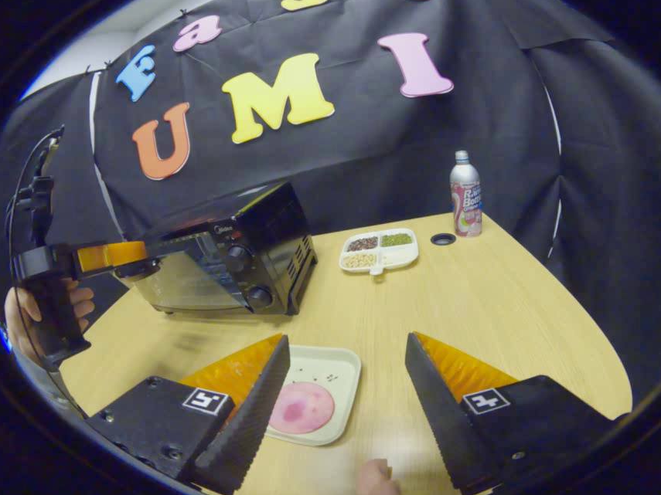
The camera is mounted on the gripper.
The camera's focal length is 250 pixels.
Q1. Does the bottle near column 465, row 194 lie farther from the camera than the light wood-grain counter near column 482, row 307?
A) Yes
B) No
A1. A)

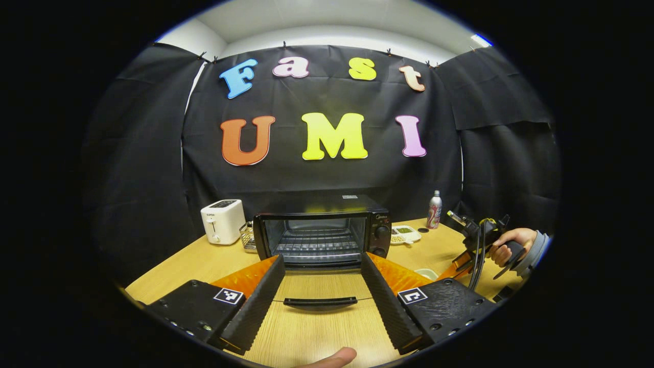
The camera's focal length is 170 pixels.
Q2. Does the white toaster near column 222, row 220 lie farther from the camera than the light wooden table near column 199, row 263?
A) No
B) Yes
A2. B)

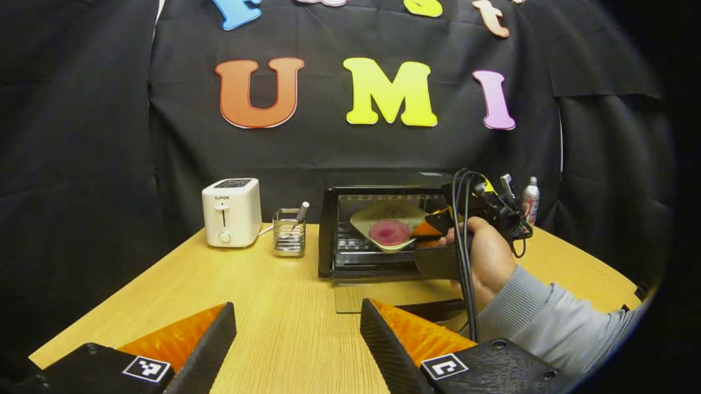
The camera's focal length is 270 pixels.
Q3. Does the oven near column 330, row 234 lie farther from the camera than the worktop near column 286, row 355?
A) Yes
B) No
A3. A)

